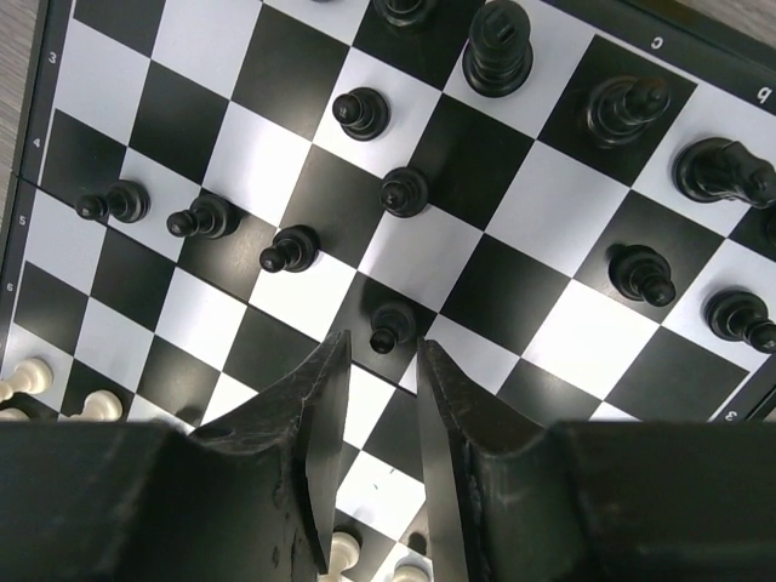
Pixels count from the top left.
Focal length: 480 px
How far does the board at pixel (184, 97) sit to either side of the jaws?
Left by 2.6 inches.
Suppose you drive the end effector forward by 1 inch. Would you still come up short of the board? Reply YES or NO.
YES.
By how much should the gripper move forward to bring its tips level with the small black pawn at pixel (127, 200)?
1.9 inches.
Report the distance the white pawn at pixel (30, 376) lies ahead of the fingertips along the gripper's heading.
0.7 inches.
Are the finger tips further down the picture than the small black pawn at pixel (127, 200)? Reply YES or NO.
YES.
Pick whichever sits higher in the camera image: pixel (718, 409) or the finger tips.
The finger tips.
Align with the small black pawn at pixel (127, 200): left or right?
Left.
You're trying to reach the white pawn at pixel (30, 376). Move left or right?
Left.
